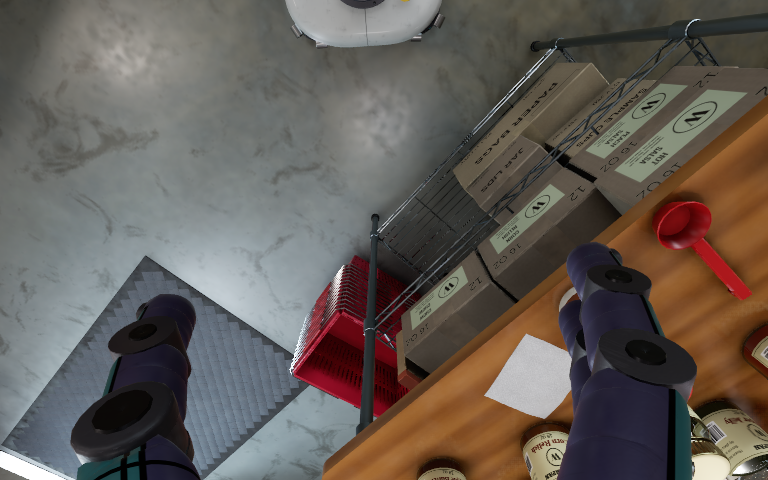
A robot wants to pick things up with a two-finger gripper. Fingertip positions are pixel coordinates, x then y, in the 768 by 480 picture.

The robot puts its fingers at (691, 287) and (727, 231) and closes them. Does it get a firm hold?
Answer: Yes

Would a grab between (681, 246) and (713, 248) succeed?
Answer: No

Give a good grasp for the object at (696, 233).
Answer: [[686, 263], [714, 236]]

